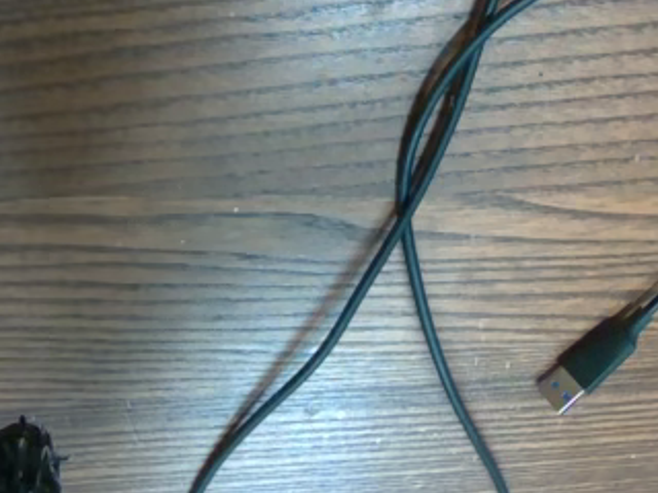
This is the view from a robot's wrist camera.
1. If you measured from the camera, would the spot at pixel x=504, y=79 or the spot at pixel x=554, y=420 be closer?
the spot at pixel x=504, y=79
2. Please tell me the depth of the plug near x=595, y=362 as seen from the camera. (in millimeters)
roughly 239 mm
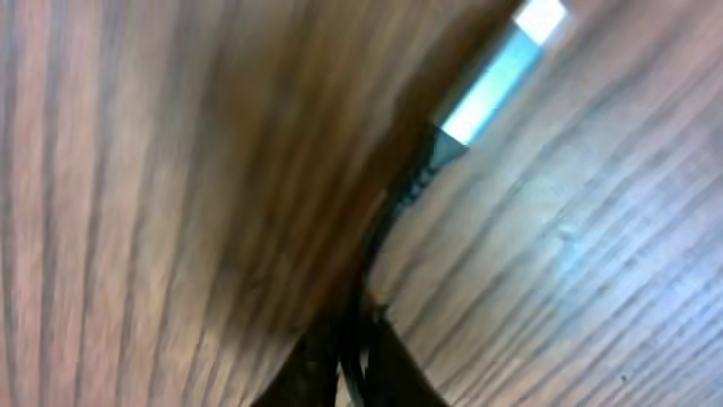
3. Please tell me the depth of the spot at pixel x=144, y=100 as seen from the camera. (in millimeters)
roughly 72 mm
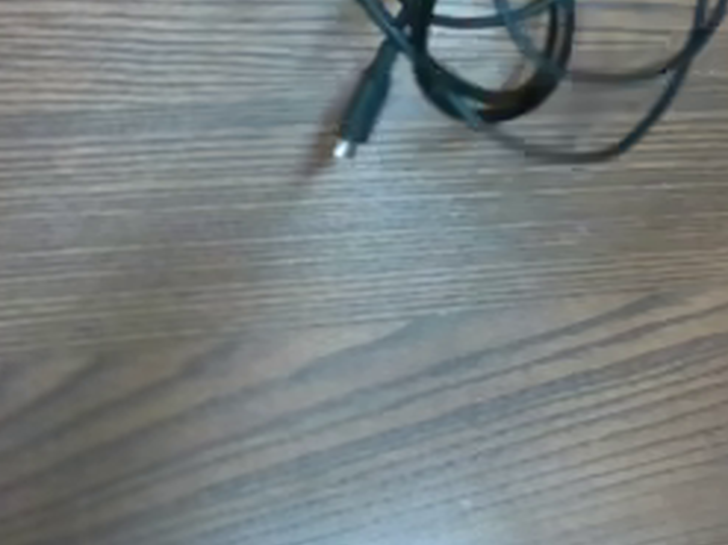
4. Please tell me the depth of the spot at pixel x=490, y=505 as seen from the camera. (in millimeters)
roughly 408 mm
